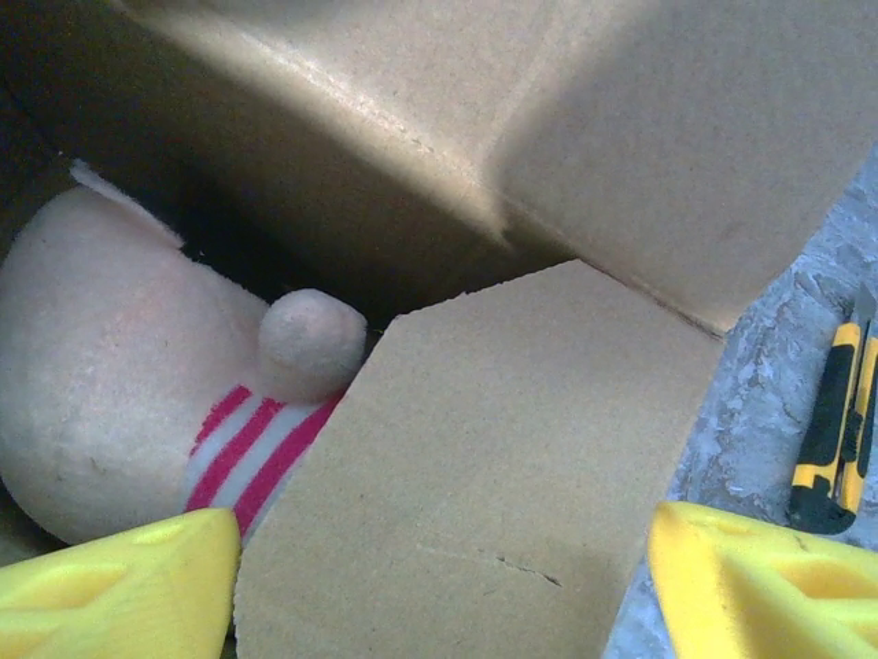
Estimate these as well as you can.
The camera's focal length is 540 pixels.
Query: Which way should the yellow-and-black utility knife at (837, 446) be pushed to move it toward the middle of the photo, right or left?
Result: left
Query: Measured horizontally, which side edge of the photo is a longer distance from the yellow-and-black utility knife at (837, 446): left or right?
Result: left
